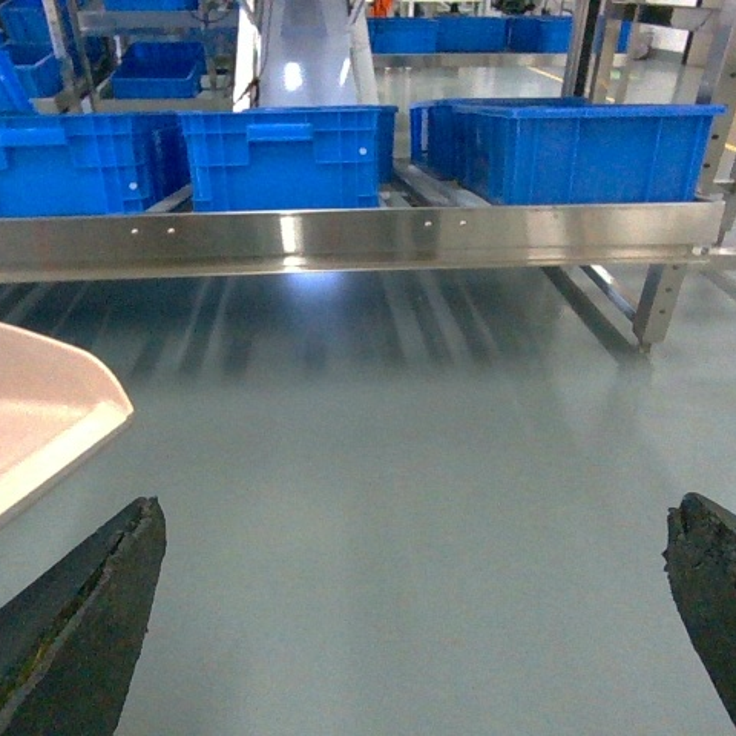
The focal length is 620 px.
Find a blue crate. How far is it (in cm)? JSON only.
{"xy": [563, 154], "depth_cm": 99.9}
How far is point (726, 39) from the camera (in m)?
1.033
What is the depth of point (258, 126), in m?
0.960
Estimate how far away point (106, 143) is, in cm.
100.2
